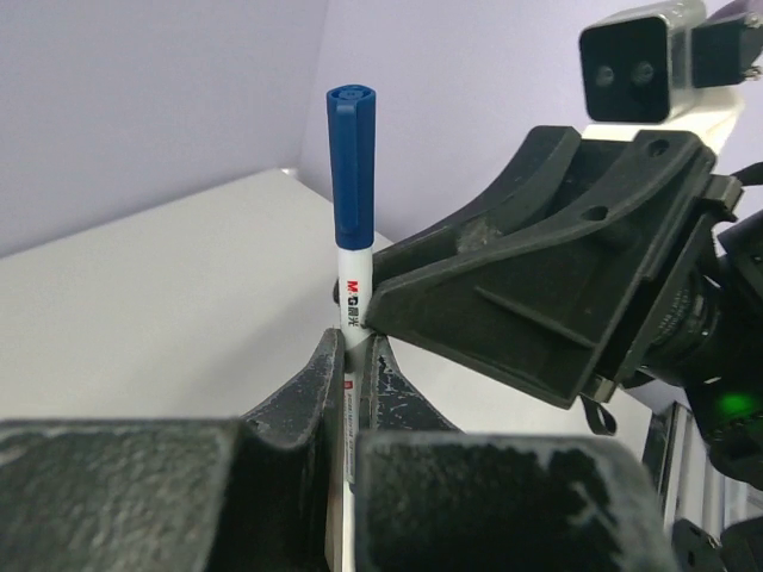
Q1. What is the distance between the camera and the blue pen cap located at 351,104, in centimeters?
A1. 10.7 centimeters

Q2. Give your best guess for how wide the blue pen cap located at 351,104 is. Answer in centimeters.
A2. 1.0 centimeters

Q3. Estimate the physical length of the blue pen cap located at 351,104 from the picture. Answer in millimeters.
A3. 41 millimeters

